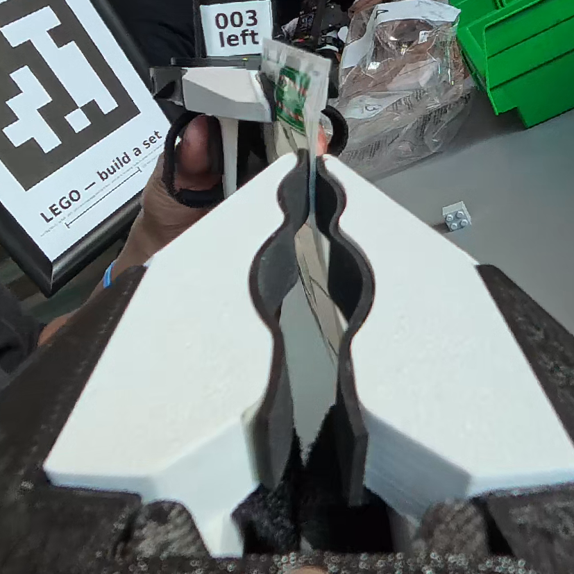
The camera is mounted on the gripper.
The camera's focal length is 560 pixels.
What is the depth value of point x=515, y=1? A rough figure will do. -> 55cm
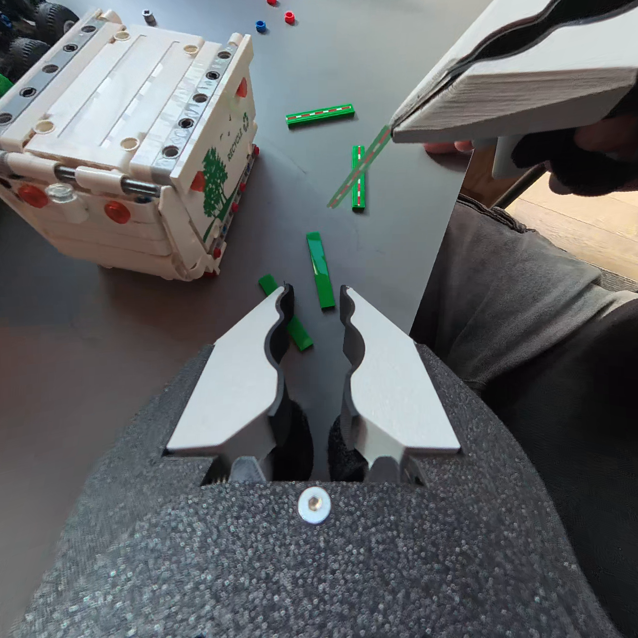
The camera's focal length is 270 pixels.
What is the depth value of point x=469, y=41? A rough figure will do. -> 9cm
